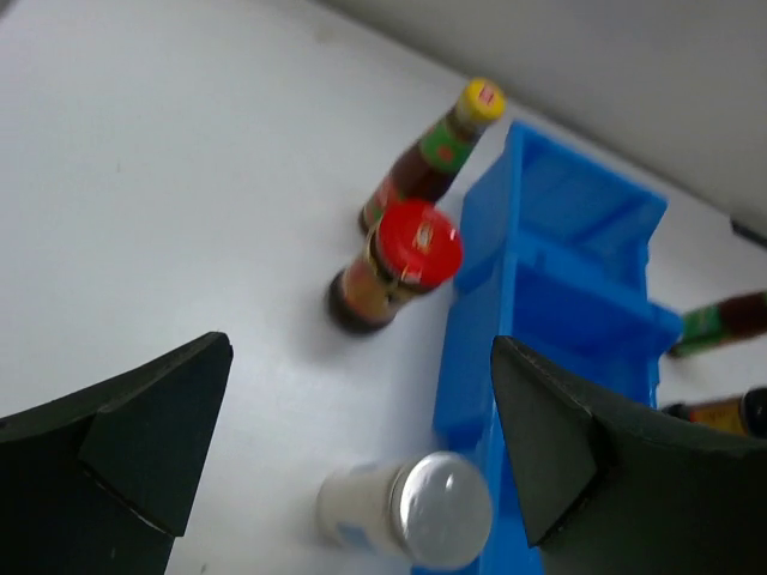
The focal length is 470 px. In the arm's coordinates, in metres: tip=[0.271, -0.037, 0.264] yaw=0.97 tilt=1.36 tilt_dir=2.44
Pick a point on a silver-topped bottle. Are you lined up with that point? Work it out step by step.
Silver-topped bottle: pixel (408, 509)
Where the gripper would land if lowered vertically: (230, 444)
Gap right in the picture ≈ 0.073 m
Gap up in the picture ≈ -0.046 m
Picture right, in the arm's axes = (cos(yaw), sin(yaw)) = (cos(0.97), sin(0.97)) = (0.565, 0.825)
Picture up, in the arm's axes = (-sin(yaw), cos(yaw)) = (-0.825, 0.565)
Move = gap right * picture right + gap up * picture up = 0.073 * (0.565, 0.825) + (-0.046) * (-0.825, 0.565) = (0.079, 0.034) m
New position = tip + move = (0.271, -0.037) + (0.079, 0.034) = (0.350, -0.003) m
Length of the move = sqrt(0.079^2 + 0.034^2) = 0.086 m
Lined up (within 0.02 m)? 0.086 >= 0.02, so no
